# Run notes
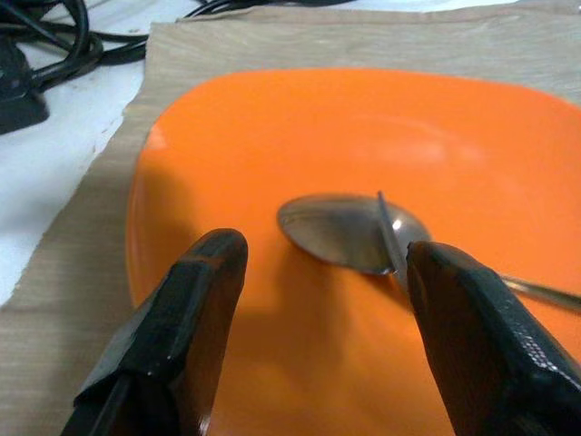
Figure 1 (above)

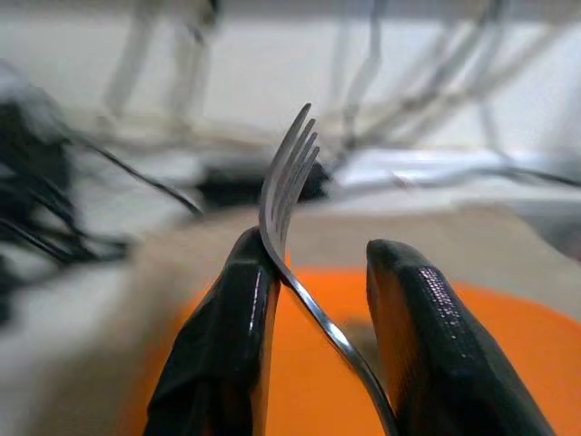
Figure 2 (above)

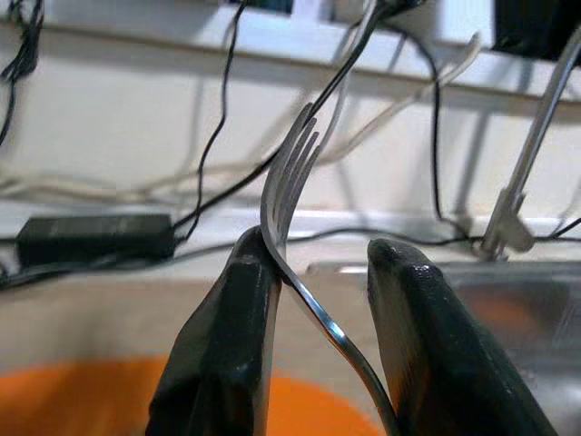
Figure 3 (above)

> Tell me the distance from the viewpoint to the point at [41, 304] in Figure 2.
The estimated depth of the point at [41, 304] in Figure 2 from the camera is 238 mm.
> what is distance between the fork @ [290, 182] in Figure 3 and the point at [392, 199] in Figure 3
Measured in 3D, the distance from the fork @ [290, 182] in Figure 3 to the point at [392, 199] in Figure 3 is 412 mm.
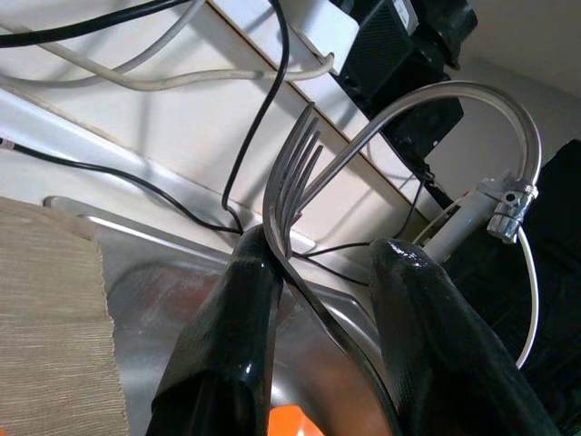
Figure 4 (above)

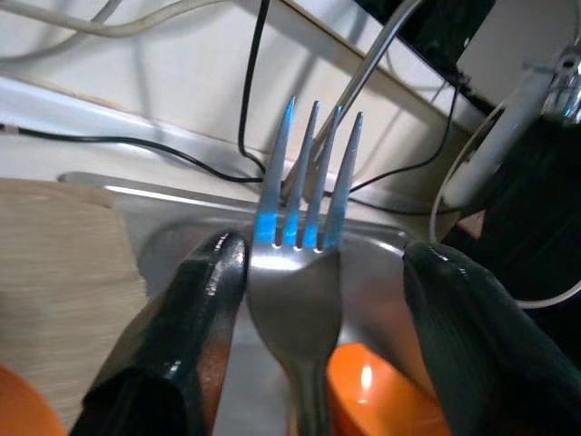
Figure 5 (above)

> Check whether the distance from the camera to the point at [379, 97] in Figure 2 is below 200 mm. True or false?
False.
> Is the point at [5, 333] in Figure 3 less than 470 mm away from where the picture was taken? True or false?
True.
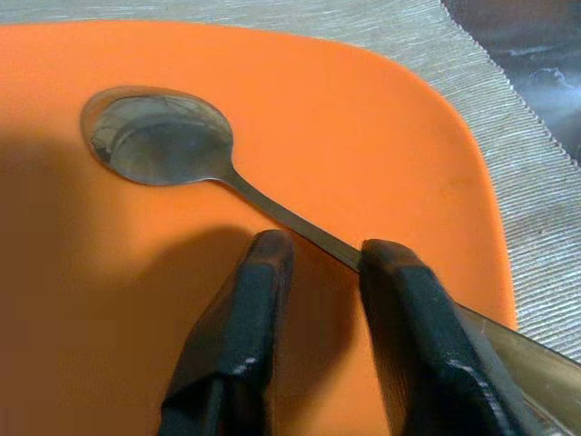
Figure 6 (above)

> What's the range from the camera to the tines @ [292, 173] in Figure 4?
The tines @ [292, 173] in Figure 4 appears at a camera distance of 104 mm.
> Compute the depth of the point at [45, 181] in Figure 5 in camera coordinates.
The photo places the point at [45, 181] in Figure 5 at a depth of 267 mm.
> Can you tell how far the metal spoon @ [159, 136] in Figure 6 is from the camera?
The range from the camera to the metal spoon @ [159, 136] in Figure 6 is 130 mm.
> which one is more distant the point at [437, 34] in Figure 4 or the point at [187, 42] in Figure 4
From the camera's viewpoint, the farther of the point at [437, 34] in Figure 4 and the point at [187, 42] in Figure 4 is the point at [437, 34] in Figure 4.
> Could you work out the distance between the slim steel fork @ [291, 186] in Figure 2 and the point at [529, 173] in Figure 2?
The straight-line distance between the slim steel fork @ [291, 186] in Figure 2 and the point at [529, 173] in Figure 2 is 461 mm.
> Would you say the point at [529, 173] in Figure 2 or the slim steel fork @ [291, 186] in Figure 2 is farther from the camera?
Of the point at [529, 173] in Figure 2 and the slim steel fork @ [291, 186] in Figure 2, the more remote from the camera is the point at [529, 173] in Figure 2.
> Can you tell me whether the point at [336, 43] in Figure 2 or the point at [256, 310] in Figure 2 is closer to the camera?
Measured from the camera, the closer of the point at [336, 43] in Figure 2 and the point at [256, 310] in Figure 2 is the point at [256, 310] in Figure 2.
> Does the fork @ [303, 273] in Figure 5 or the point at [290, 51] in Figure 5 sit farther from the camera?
Ranking the fork @ [303, 273] in Figure 5 and the point at [290, 51] in Figure 5 by depth, the farther comes out as the point at [290, 51] in Figure 5.
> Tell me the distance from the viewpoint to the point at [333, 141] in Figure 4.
From where the picture was taken, the point at [333, 141] in Figure 4 is about 534 mm away.
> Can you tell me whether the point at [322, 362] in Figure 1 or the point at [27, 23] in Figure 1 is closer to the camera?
Depth-wise, of the point at [322, 362] in Figure 1 and the point at [27, 23] in Figure 1, the nearer is the point at [322, 362] in Figure 1.
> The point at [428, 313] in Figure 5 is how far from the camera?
The point at [428, 313] in Figure 5 has a depth from the camera of 83 mm.
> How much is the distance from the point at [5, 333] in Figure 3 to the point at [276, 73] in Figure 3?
The distance separating the point at [5, 333] in Figure 3 and the point at [276, 73] in Figure 3 is roughly 323 mm.
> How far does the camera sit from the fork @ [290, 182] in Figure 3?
Seen from the camera, the fork @ [290, 182] in Figure 3 lies at a depth of 104 mm.
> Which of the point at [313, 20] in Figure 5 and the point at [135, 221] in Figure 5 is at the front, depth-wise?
The nearer to the camera, of the point at [313, 20] in Figure 5 and the point at [135, 221] in Figure 5, is the point at [135, 221] in Figure 5.
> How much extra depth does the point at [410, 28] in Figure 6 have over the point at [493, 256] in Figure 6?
The distance from the camera to the point at [410, 28] in Figure 6 exceeds that to the point at [493, 256] in Figure 6 by 75 mm.
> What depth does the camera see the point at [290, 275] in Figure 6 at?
The photo places the point at [290, 275] in Figure 6 at a depth of 96 mm.
